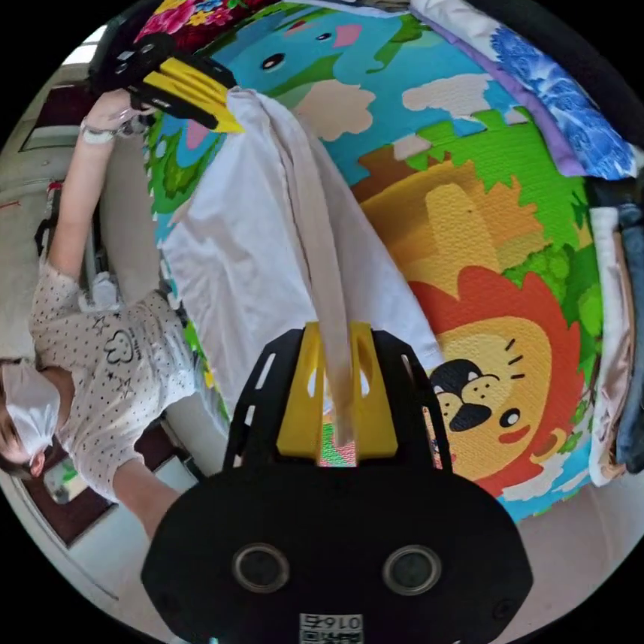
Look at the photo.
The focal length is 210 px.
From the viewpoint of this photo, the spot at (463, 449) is 0.22 m away.
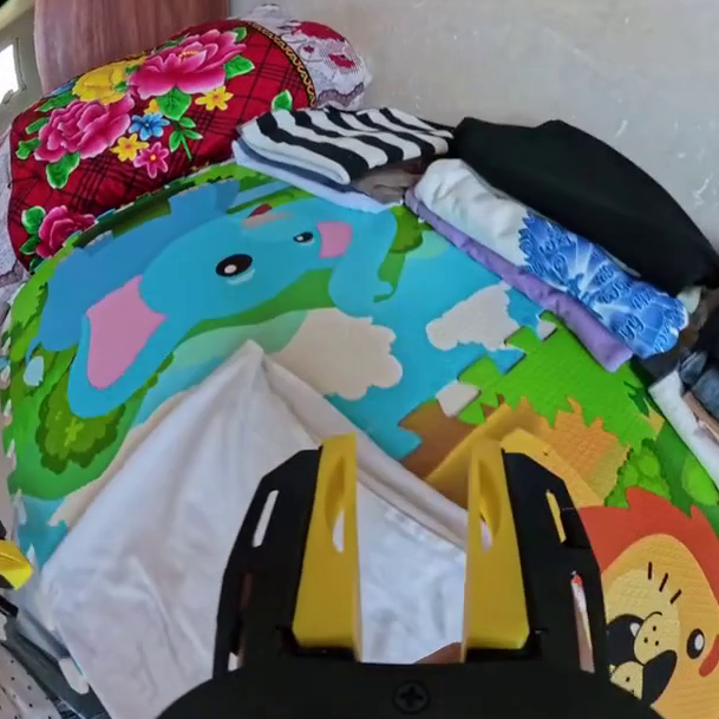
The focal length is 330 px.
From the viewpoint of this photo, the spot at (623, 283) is 0.27 m away.
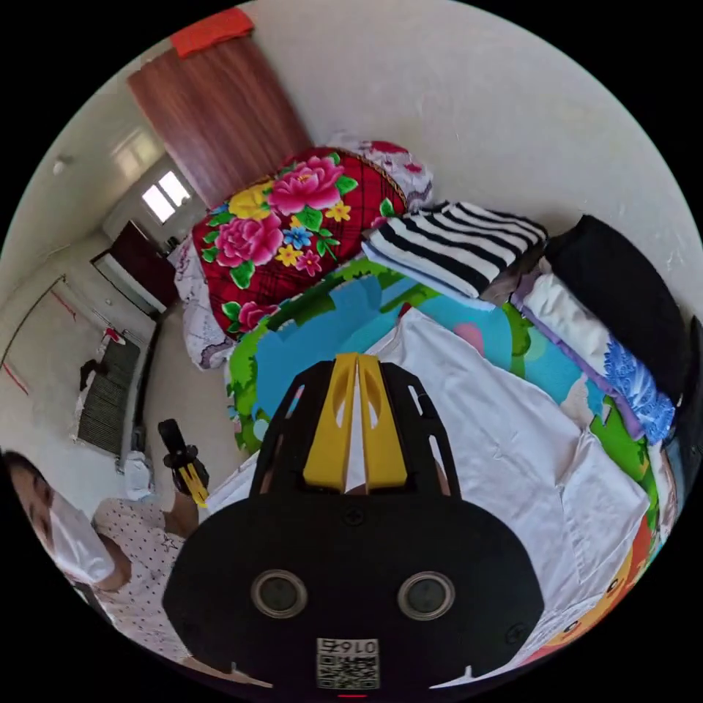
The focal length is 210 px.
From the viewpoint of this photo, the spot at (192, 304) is 0.54 m away.
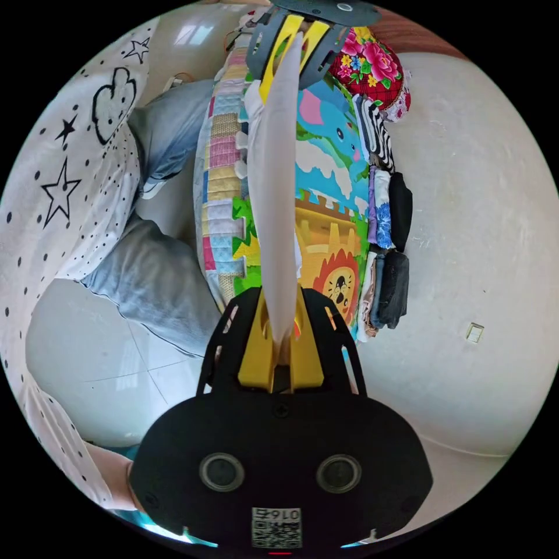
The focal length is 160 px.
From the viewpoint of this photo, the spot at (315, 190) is 0.42 m away.
